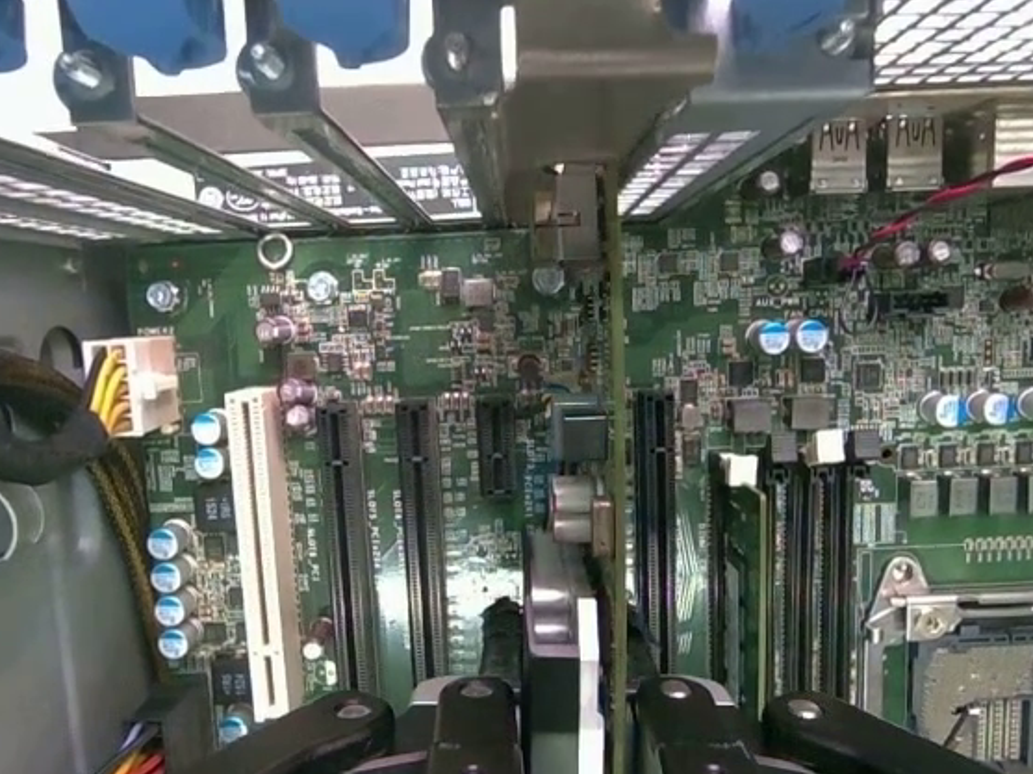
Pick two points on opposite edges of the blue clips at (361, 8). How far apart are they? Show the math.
Actual span ≈ 1.2 cm
Edges: (277, 8), (408, 8)
Apparent span = 408 - 277 = 131 px
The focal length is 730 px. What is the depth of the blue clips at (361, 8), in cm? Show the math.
Distance from the camera = focal length · actual span / apparent span = 730 · 1.2 / 131 = 6.7 cm
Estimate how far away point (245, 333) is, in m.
0.19
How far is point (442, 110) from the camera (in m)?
0.08
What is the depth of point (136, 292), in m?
0.19
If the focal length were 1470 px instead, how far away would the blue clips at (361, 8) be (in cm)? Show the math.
Distance from the camera = focal length · actual span / apparent span = 1470 · 1.2 / 131 = 13.5 cm
